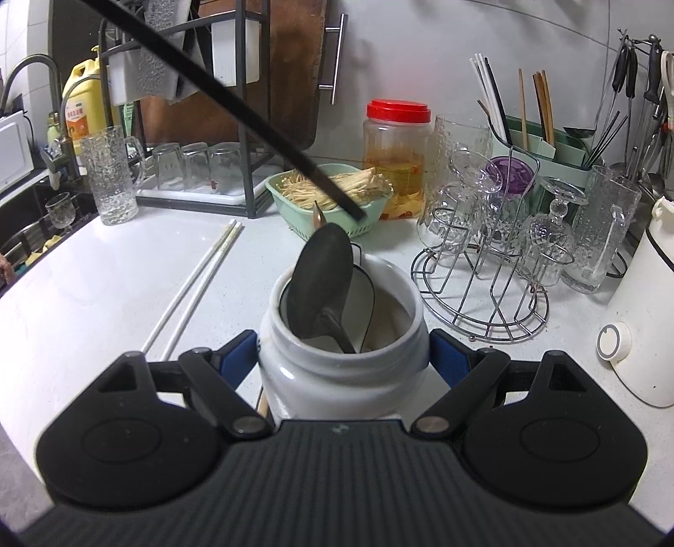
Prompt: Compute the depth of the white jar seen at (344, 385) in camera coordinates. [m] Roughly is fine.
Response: 0.10

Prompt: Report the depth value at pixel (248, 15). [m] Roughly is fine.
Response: 0.28

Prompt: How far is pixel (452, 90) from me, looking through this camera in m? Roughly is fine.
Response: 0.39

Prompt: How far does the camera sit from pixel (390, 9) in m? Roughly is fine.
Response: 0.34

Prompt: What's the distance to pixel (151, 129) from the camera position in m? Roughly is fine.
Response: 0.48

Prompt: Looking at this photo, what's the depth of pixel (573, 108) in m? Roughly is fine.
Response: 0.34

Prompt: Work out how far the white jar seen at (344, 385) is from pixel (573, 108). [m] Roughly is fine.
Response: 0.53

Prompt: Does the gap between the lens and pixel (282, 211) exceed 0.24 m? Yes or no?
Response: yes

